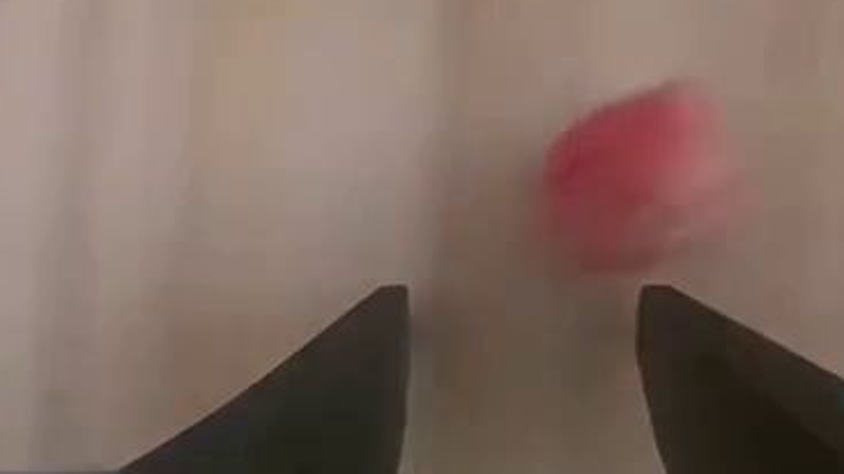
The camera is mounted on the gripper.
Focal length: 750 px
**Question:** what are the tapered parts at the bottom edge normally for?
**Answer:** Grasping and holding objects

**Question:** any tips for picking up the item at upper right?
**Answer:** Approach slowly and squeeze lightly, since it could be soft.

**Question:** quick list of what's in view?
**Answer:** Blurry red object, two dark gripper fingers, pale brownish surface

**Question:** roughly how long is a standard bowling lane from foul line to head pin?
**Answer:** It's about 18.3 metres, or 60 feet.

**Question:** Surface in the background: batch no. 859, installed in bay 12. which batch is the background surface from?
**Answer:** The background surface is from batch 859.

